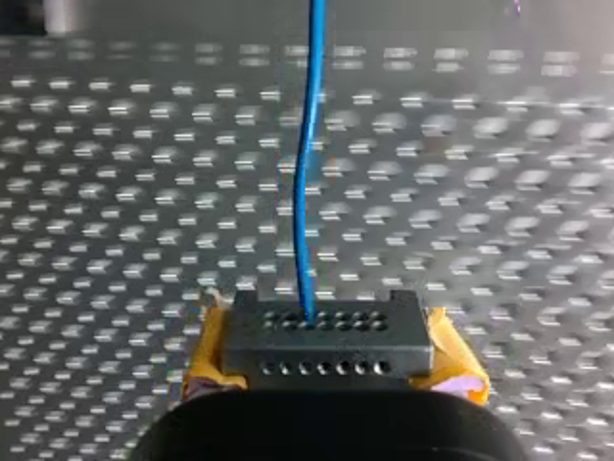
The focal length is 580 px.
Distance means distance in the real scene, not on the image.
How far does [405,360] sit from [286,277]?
16.6 cm

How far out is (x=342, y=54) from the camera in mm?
234

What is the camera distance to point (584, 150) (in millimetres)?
225

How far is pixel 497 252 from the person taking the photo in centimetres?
24.7

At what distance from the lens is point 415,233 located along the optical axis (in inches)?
9.93

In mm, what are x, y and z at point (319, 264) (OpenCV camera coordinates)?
(6, 16, 268)

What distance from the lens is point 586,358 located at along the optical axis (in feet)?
0.837

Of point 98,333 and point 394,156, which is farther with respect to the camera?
point 98,333

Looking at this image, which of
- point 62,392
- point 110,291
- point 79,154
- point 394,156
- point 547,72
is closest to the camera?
point 547,72

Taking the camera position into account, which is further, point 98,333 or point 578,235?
point 98,333

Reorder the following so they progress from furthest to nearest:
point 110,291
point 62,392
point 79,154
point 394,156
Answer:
point 62,392, point 110,291, point 79,154, point 394,156

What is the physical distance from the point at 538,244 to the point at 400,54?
9.7cm

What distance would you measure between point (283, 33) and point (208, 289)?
0.413ft

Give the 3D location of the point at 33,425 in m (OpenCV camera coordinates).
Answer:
(-0.164, 0.117, 0.348)

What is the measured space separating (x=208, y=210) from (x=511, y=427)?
6.99 inches

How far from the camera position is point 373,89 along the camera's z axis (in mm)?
236

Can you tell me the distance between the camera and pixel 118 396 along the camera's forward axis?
324 mm

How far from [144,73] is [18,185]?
0.093 metres

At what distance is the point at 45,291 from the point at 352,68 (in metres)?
0.200

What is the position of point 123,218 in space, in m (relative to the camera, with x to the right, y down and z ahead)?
(-0.089, -0.006, 0.284)

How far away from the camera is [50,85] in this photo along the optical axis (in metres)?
0.268

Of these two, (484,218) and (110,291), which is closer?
(484,218)

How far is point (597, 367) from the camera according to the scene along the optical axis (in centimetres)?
25.5
